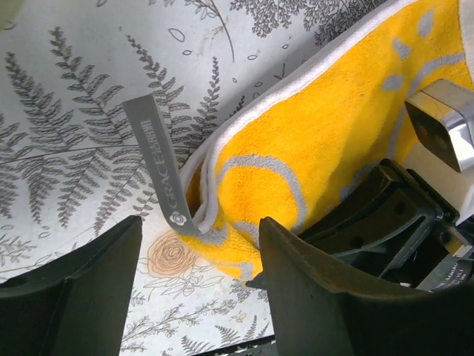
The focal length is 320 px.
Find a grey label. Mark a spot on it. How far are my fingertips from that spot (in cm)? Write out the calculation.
Where the fingertips would meet: at (199, 223), depth ≈ 14.9 cm
Grey label: at (141, 107), depth ≈ 14.9 cm
Forward = object depth - fingertip depth = 14.9 - 14.9 = 0.0 cm
Right of the fingertips ≈ -2.7 cm
Down from the fingertips ≈ -5.4 cm
Straight-line distance = √(forward² + right² + down²) = √(0.0² + (-2.7)² + (-5.4)²) = 6.0 cm
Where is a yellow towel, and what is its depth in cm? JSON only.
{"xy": [276, 167], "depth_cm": 19.3}
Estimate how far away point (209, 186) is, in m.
0.17
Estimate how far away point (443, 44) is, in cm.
20.5
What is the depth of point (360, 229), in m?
0.20
